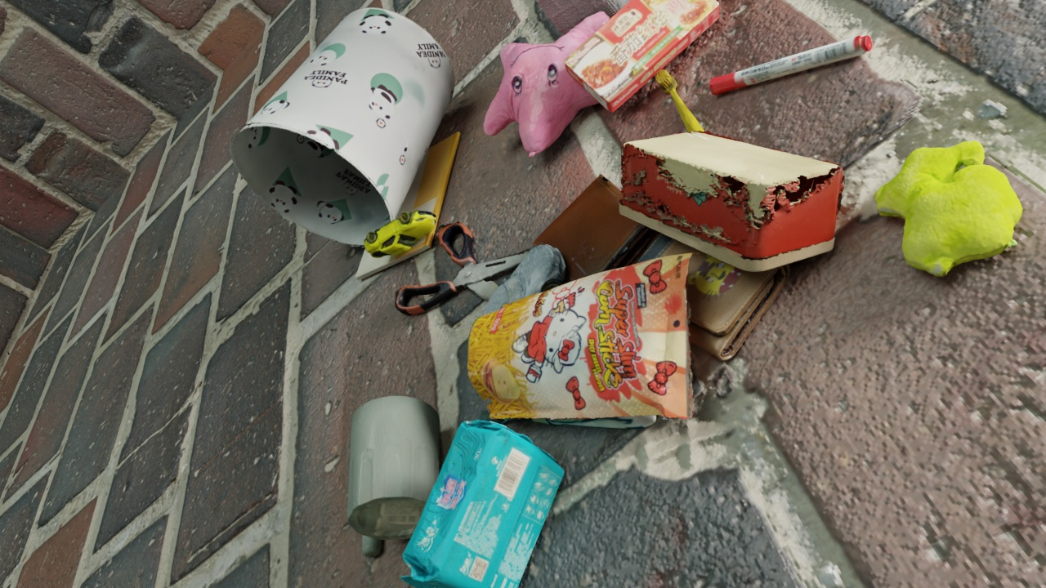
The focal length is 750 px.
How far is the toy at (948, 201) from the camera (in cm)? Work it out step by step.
Opposite edges: (917, 148), (979, 260)
Physical size ≈ 8.2 cm
Size in pixels = √((979 - 917)² + (260 - 148)²) = 128 px
Distance from the camera = focal length · physical size / size in pixels = 750 · 8.2 / 128 = 48.0 cm
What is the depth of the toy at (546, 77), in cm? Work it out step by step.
Opposite edges: (484, 132), (608, 16)
Physical size ≈ 19.5 cm
Size in pixels = √((608 - 484)² + (132 - 16)²) = 170 px
Distance from the camera = focal length · physical size / size in pixels = 750 · 19.5 / 170 = 86.0 cm
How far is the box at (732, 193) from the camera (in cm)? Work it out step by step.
Opposite edges: (621, 176), (836, 228)
Physical size ≈ 16.7 cm
Size in pixels = √((836 - 621)² + (228 - 176)²) = 221 px
Distance from the camera = focal length · physical size / size in pixels = 750 · 16.7 / 221 = 56.7 cm
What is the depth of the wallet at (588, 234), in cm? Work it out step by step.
Opposite edges: (535, 244), (603, 176)
Physical size ≈ 9.0 cm
Size in pixels = √((603 - 535)² + (244 - 176)²) = 96 px
Distance from the camera = focal length · physical size / size in pixels = 750 · 9.0 / 96 = 70.3 cm
